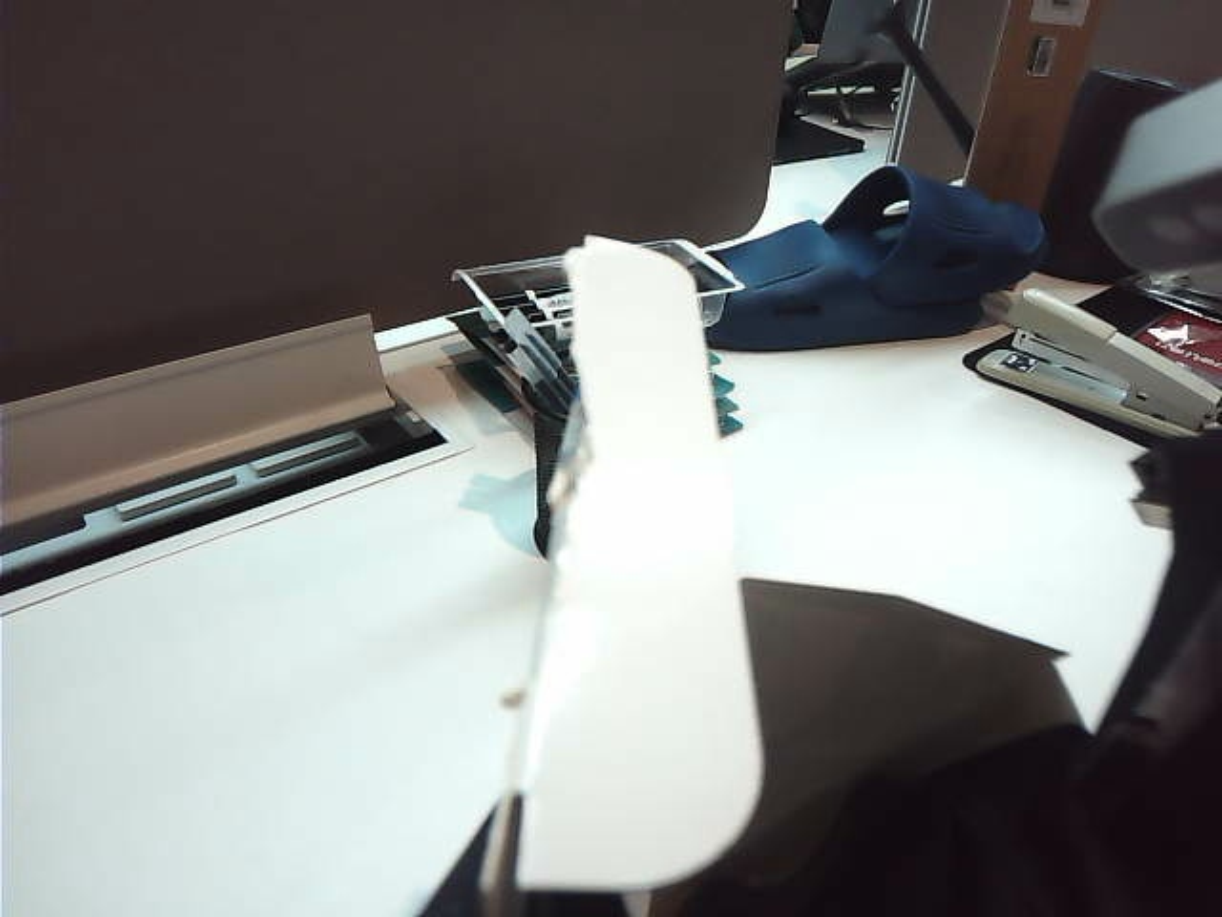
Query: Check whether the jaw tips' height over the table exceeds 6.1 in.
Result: Yes
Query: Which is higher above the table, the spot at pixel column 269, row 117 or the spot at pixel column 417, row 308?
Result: spot at pixel column 269, row 117
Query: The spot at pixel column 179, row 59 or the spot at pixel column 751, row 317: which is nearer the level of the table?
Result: spot at pixel column 751, row 317
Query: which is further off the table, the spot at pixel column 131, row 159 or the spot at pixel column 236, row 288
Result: spot at pixel column 131, row 159
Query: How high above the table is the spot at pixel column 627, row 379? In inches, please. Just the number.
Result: 9.9
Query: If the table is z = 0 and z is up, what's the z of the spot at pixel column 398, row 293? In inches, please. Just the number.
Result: 2.0
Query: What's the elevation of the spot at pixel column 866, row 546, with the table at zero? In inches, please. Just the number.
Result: 0.0
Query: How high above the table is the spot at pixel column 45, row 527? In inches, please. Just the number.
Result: 0.0
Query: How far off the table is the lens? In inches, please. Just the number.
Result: 12.3
